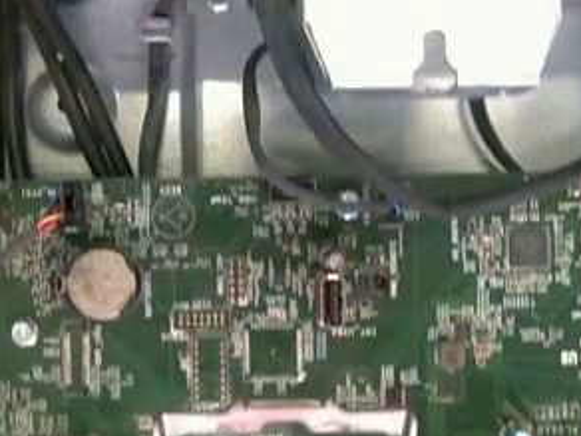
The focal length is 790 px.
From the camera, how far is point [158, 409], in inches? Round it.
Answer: 9 in
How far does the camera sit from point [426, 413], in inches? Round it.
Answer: 9 in
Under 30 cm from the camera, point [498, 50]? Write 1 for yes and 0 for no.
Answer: 1
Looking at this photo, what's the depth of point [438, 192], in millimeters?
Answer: 229 mm
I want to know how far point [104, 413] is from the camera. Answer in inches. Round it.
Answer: 9 in
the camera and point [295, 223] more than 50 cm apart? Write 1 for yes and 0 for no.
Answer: 0
